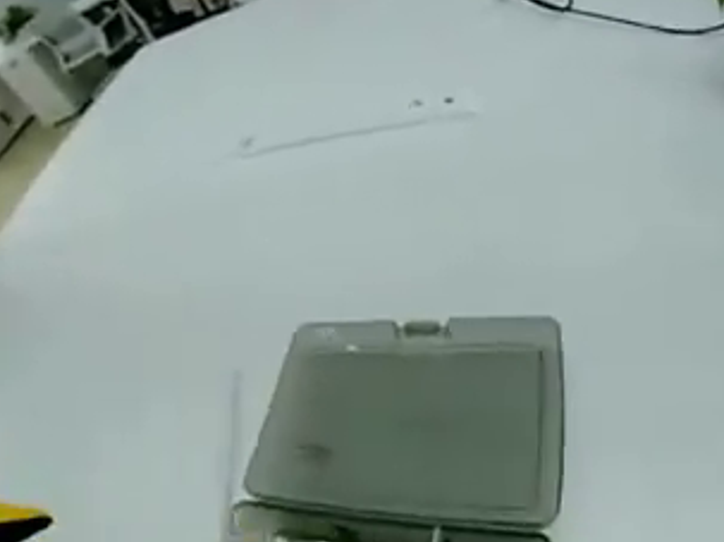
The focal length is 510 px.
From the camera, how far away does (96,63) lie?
330.2cm

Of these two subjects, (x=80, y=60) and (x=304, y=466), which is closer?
(x=304, y=466)

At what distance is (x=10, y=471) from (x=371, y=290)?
0.354m

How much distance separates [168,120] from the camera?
2.264 ft

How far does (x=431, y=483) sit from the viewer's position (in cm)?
23.3

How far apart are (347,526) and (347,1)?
2.664 ft

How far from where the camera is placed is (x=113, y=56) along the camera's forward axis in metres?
3.279

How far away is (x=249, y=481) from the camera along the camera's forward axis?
24.7cm

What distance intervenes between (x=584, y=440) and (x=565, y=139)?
259 millimetres

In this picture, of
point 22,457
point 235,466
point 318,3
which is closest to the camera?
point 235,466

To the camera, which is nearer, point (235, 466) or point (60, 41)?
point (235, 466)

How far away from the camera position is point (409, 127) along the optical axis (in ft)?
1.572

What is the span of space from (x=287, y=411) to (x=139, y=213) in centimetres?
36.8

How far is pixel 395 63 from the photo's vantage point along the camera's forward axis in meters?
0.578

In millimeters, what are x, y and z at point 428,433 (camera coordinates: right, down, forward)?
(38, 83, 256)

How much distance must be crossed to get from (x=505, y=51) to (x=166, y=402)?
1.662 ft

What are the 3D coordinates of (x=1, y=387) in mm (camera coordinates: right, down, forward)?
(-374, 117, 422)

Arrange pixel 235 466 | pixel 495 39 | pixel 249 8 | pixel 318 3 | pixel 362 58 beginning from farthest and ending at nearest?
pixel 249 8
pixel 318 3
pixel 362 58
pixel 495 39
pixel 235 466

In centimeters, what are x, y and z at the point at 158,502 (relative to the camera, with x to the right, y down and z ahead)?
(-13.1, 15.5, 29.2)

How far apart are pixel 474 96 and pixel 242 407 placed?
369 mm

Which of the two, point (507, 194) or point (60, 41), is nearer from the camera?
point (507, 194)

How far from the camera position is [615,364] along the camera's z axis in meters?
0.272

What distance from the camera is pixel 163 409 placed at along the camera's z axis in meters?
0.345
